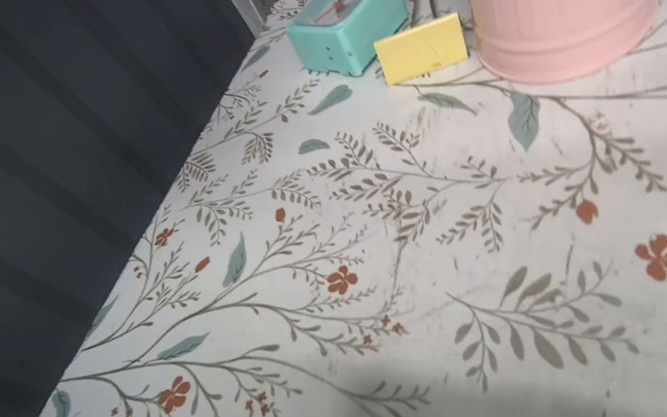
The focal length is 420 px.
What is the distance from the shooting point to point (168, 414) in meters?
0.200

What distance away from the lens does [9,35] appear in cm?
30.9

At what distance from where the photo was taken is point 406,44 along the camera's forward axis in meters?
0.248

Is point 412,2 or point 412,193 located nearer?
point 412,193

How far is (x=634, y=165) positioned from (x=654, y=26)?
0.085m

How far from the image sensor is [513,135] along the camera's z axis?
196 millimetres

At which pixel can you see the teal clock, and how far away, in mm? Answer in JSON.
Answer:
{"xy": [346, 22], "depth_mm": 268}

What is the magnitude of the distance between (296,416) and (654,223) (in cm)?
15.3

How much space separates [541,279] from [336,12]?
0.218 metres

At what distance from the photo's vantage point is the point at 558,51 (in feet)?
0.627

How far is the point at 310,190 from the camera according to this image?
24.5 centimetres

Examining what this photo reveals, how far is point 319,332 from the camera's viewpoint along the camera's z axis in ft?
0.606

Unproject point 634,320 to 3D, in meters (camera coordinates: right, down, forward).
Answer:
(0.100, 0.035, 0.124)

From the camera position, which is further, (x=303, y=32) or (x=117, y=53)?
(x=117, y=53)

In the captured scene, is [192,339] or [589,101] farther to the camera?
[192,339]

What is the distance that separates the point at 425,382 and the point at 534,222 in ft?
0.247

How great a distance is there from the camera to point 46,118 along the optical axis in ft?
1.052

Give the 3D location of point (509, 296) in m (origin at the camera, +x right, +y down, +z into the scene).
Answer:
(0.068, 0.031, 0.151)
